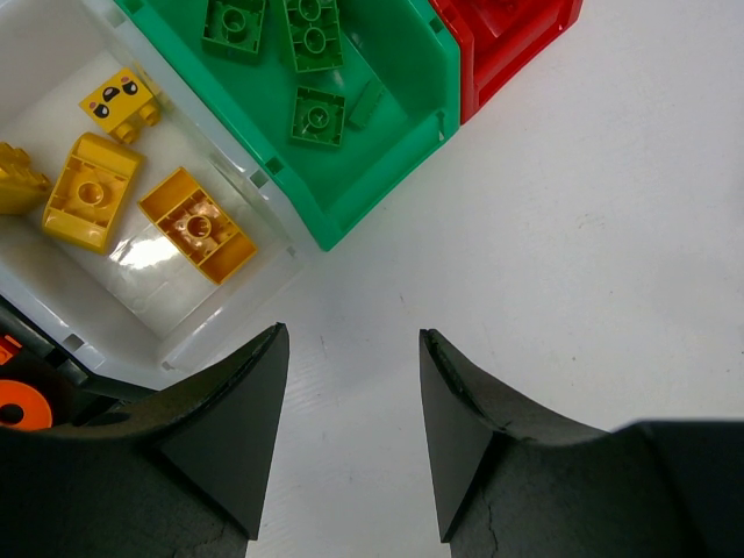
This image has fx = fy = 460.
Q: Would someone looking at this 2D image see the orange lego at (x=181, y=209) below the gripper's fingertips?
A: No.
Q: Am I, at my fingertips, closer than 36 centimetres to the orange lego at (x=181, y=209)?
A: Yes.
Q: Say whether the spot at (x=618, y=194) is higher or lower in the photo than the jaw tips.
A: Higher.
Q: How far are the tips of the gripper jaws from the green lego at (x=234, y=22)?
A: 211 millimetres.
